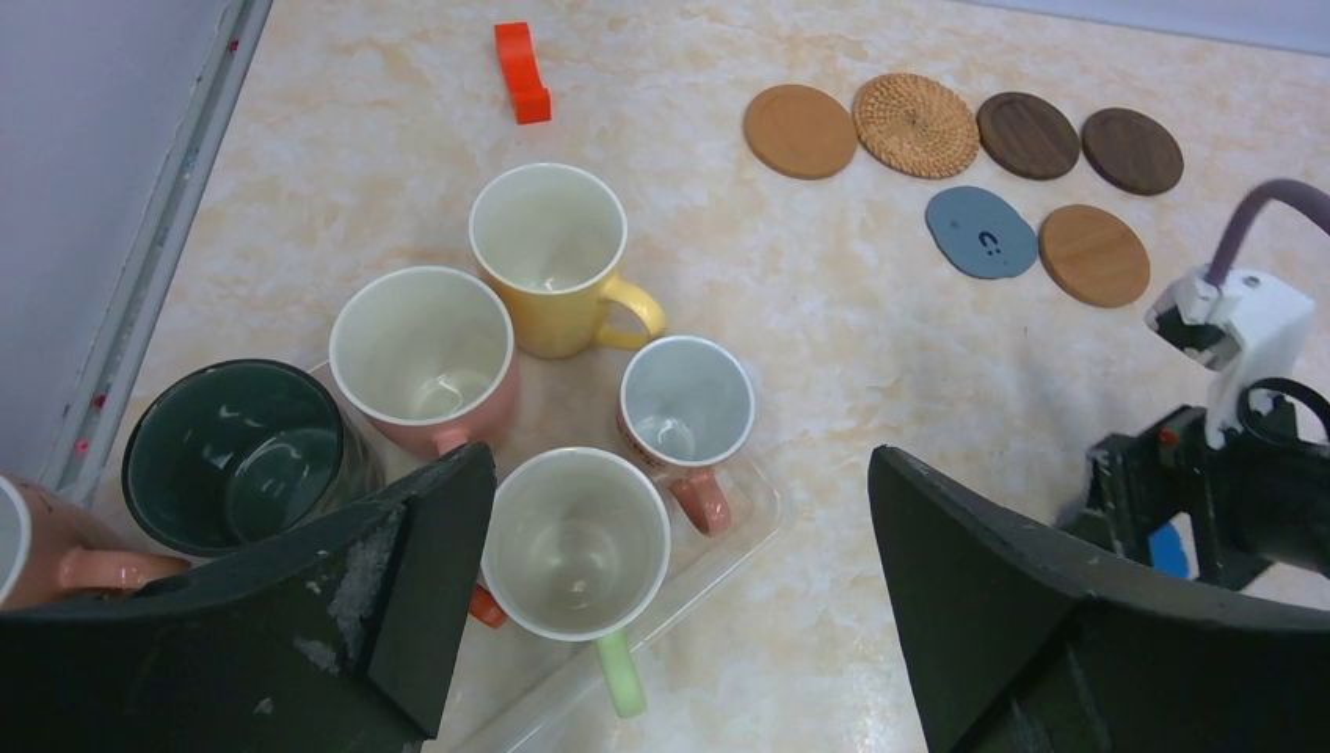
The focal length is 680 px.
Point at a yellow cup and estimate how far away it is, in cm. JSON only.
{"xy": [546, 226], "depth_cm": 39.6}
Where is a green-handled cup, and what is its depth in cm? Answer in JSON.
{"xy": [574, 560], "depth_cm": 38.4}
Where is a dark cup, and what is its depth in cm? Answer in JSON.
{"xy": [247, 454], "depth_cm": 35.9}
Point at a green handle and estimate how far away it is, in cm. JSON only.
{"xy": [612, 647], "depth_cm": 28.6}
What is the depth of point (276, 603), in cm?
7.0
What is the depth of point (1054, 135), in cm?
56.4
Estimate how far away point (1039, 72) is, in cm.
60.0
